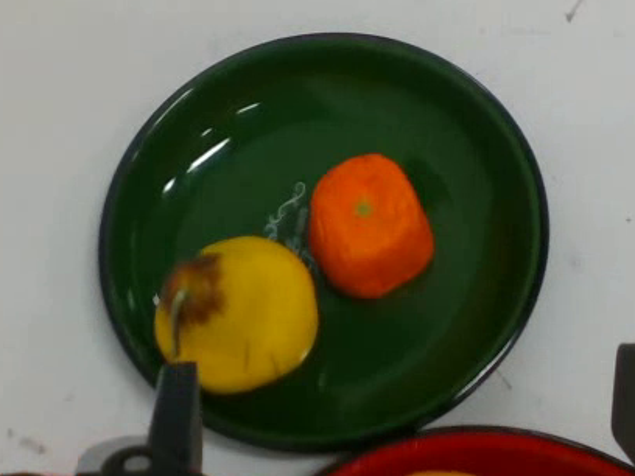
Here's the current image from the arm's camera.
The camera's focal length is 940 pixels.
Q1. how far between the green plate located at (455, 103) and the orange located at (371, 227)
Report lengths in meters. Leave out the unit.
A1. 0.101

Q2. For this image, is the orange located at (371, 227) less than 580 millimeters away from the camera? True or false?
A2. true

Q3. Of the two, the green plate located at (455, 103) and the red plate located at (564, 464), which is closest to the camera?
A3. red plate

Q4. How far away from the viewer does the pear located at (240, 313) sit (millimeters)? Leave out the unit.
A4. 412

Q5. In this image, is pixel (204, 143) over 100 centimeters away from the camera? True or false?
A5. false

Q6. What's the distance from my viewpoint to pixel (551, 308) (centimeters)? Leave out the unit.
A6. 47.0

